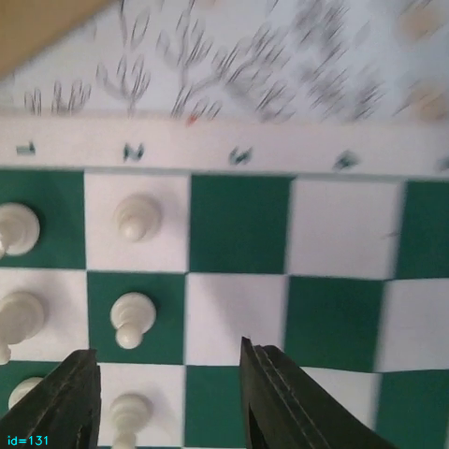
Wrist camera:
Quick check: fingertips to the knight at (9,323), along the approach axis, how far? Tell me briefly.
32 mm.

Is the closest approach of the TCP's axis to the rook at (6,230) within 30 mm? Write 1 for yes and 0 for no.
0

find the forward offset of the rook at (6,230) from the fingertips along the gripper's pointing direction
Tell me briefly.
Close to 39 mm.

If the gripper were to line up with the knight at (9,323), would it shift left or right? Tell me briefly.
Left, that's it.

